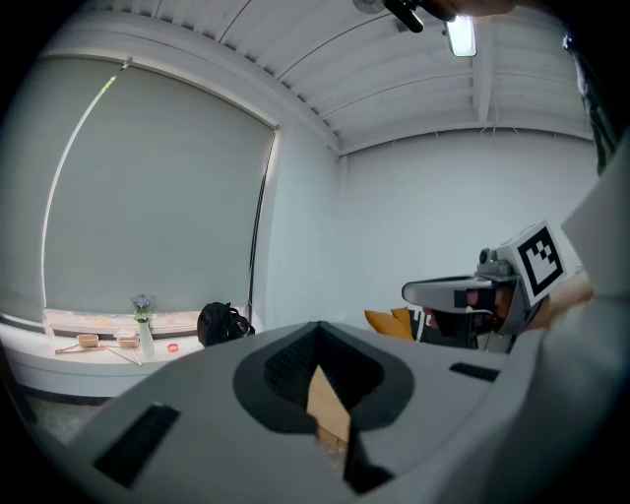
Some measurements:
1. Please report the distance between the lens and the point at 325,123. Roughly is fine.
1.7 m
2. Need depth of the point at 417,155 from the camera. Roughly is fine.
1.4 m
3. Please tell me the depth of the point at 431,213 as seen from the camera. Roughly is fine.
1.4 m
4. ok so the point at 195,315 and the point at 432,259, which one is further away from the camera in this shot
The point at 432,259
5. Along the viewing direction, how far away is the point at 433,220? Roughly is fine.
1.3 m
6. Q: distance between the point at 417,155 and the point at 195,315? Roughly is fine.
3.0 m
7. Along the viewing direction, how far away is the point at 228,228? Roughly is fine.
1.2 m
